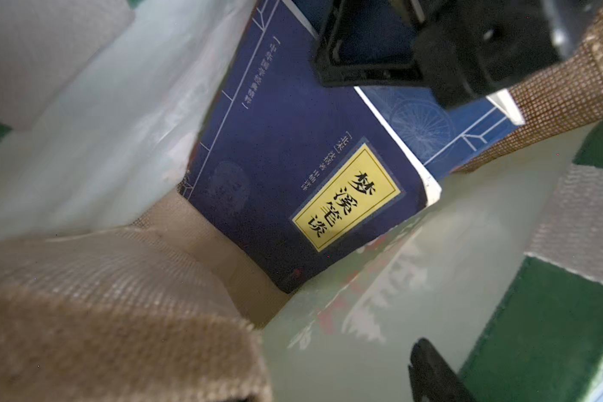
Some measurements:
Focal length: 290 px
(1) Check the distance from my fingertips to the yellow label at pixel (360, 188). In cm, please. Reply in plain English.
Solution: Measured from the fingertips, the yellow label at pixel (360, 188) is 10cm away.
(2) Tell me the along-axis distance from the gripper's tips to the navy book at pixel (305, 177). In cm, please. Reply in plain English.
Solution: Measured along the approach axis, the fingertips are short of the navy book at pixel (305, 177) by 11cm.
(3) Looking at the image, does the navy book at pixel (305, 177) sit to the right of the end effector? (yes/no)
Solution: no
